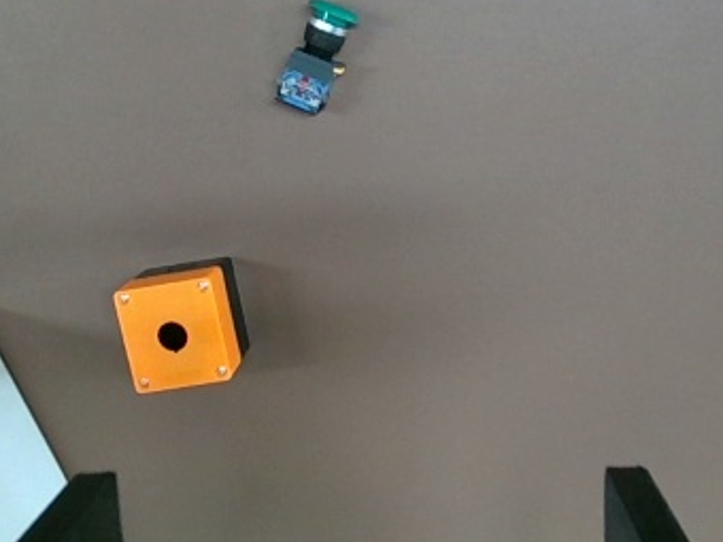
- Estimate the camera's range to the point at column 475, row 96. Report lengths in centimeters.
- About 60.1 centimeters.
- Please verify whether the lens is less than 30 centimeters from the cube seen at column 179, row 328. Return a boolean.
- False
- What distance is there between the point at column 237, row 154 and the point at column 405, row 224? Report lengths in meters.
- Somewhere around 0.139 meters.
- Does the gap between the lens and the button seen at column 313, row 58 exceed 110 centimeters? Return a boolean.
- False
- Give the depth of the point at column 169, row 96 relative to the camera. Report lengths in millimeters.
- The point at column 169, row 96 sits about 623 millimeters away.
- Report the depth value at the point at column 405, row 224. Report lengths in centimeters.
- It's 63.2 centimeters away.
